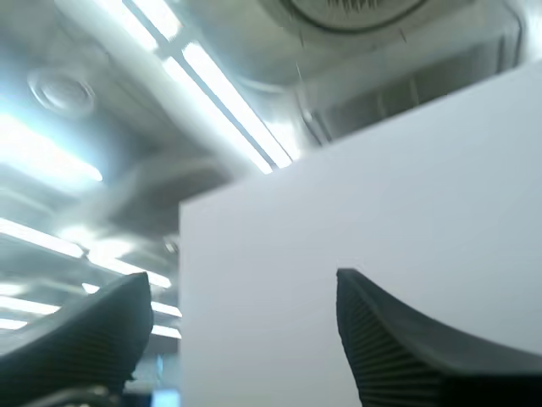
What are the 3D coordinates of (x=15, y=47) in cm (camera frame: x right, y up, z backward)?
(-151.5, 90.1, -189.5)

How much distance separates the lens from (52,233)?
10.784ft

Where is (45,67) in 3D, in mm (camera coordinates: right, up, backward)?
(-1330, 775, -1870)

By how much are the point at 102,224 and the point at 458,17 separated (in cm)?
331.3

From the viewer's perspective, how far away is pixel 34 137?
2.299 metres

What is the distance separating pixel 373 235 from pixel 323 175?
184mm

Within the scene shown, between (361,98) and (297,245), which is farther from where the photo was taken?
(361,98)

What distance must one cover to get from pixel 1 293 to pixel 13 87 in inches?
105.16

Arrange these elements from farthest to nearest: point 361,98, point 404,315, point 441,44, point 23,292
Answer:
point 23,292 > point 361,98 > point 441,44 > point 404,315

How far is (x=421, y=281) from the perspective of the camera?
0.509 m

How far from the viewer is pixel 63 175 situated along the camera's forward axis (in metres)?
3.057

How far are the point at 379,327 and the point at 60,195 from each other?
12.996 feet

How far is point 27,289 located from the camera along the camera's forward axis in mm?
3739

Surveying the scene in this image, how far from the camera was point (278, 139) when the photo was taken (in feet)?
8.995

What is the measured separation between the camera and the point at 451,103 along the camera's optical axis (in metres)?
0.652

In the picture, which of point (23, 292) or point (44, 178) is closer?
point (44, 178)

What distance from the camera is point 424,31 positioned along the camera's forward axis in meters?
2.035

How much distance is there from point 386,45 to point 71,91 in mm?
2002

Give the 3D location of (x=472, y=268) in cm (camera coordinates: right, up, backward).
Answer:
(28.9, -9.7, -48.1)

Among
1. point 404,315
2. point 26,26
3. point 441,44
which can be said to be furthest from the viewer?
point 441,44

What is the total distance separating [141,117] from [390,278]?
2380 mm

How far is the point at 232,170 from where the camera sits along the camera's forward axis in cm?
259.9

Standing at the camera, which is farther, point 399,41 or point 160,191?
point 160,191
